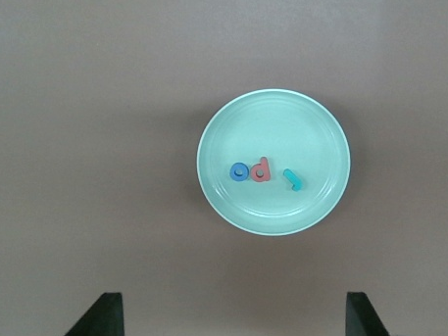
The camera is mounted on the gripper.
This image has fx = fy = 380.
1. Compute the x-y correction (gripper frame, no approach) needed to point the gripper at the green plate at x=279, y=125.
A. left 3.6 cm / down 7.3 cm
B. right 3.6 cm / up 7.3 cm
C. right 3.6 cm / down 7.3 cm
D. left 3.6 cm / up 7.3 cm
B
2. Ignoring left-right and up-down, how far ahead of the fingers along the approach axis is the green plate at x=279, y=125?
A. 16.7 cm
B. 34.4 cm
B
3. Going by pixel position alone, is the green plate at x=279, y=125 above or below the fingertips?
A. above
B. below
A
